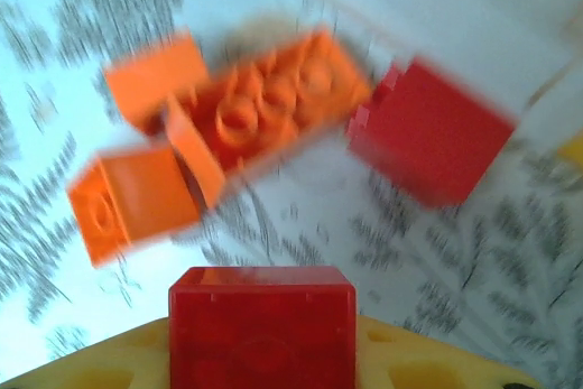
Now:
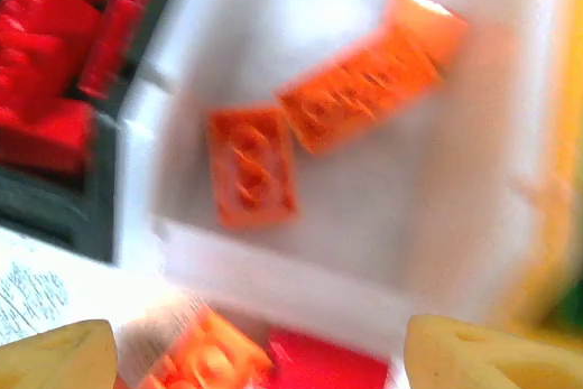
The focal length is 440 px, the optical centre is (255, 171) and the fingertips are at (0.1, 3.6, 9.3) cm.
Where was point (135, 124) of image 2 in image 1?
out of view
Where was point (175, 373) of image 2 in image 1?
[275, 66]
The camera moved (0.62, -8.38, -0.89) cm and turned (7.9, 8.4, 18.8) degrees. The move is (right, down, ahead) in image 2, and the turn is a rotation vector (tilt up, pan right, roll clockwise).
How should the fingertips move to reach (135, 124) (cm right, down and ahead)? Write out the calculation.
Same point in image 1: out of view, so can't triangulate
Depth ≈ 12.4 cm
Right of the camera = (x − centre x) × depth / focal length = (135 − 255) × 12.4 / 440 = -3.4 cm
Down from the camera = (y − centre y) × depth / focal length = (124 − 171) × 12.4 / 440 = -1.3 cm
Offset = (right, down, depth) − fingertips = (-3.4, -1.3, 12.4) − (0.1, 3.6, 9.3) = (-3.5, -4.9, 3.1) cm
Would the fingertips close on that exact spot? no
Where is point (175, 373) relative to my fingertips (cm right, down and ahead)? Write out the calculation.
Same point in image 1: (275, 66)
Lens distortion: small
Without the rotation = (275, 66) rotated by (-7.9, -8.4, -18.8) degrees = (187, 136)
Disparity in y = 136 − 373 = -237 px
Pixels from centre = 136 − 171 = -35 px
Depth = (focal length × move down − pixels from centre × move ahead) / disparity = (440 × (-8.38) − (-35) × (-0.89)) / (-237) = (-3687.2 − 31.15) / (-237) = -3718.35 / (-237) = 15.7 cm
Right of the camera = (x − centre x) × depth / focal length = (175 − 255) × 15.7 / 440 = -2.9 cm
Down from the camera = (y − centre y) × depth / focal length = (373 − 171) × 15.7 / 440 = 7.2 cm
Offset = (right, down, depth) − fingertips = (-2.9, 7.2, 15.7) − (0.1, 3.6, 9.3) = (-3.0, 3.6, 6.4) cm
Would the fingertips close on that exact spot? no
